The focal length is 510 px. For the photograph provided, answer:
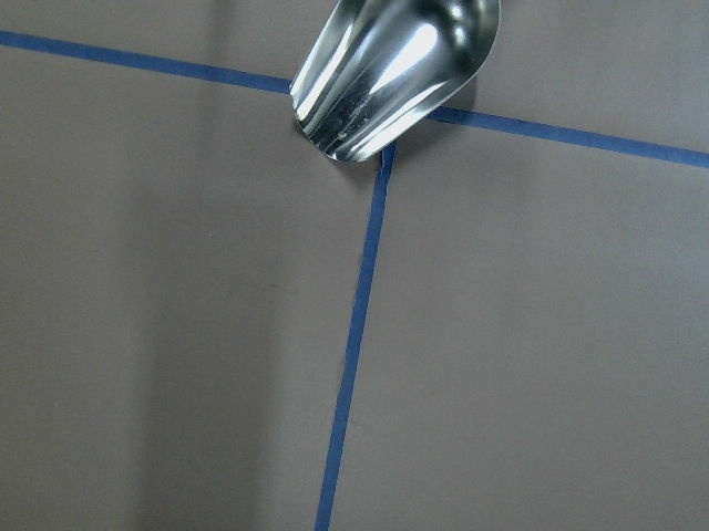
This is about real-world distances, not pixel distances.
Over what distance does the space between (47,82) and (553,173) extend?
35.6 cm

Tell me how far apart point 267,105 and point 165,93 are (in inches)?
2.78

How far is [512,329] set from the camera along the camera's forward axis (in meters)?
0.36

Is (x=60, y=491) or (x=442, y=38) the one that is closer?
(x=442, y=38)

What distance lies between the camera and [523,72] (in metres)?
0.35

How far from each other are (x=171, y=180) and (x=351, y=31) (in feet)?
0.52

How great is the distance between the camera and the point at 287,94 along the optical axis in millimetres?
354

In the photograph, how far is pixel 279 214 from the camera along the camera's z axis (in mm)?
357

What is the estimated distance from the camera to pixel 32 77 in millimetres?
352

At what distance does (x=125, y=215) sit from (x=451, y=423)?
27.2 centimetres

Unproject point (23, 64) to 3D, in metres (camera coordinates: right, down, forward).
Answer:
(-0.229, -0.138, 0.352)

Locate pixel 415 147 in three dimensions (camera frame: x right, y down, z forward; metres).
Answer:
(0.042, -0.081, 0.356)

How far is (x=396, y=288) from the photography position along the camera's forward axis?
360mm

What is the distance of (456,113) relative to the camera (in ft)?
1.16

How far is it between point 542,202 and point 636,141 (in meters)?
0.08

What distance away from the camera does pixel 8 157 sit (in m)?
0.35

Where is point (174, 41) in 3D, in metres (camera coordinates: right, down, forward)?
(-0.125, -0.153, 0.352)

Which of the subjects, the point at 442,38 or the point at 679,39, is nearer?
the point at 442,38

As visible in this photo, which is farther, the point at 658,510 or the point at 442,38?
the point at 658,510

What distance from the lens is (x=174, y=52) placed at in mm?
352

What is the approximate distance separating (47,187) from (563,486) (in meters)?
0.42
